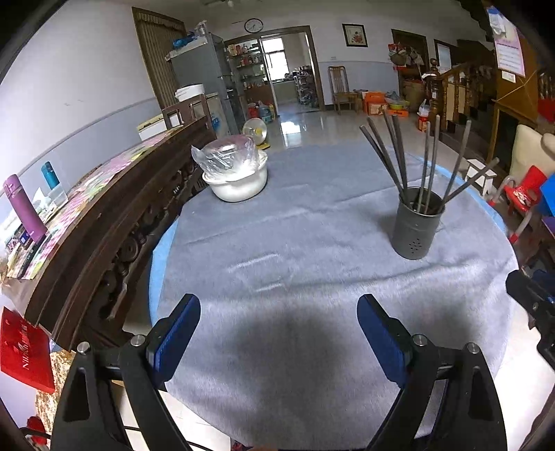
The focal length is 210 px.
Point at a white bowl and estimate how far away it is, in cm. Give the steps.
Location: (239, 190)
Opposite edges: (212, 190), (267, 172)
Size in pixels = √((267 - 212)² + (190 - 172)²) = 58 px
Real size ≈ 14.5 cm
Depth = focal length × real size / size in pixels = 210 × 14.5 / 58 = 52.5 cm
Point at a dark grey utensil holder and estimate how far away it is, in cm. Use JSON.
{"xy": [415, 229], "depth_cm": 26.6}
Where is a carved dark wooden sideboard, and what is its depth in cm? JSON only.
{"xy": [101, 284], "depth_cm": 30.2}
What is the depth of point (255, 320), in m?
0.29
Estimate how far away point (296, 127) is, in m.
3.06
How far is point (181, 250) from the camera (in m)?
0.44
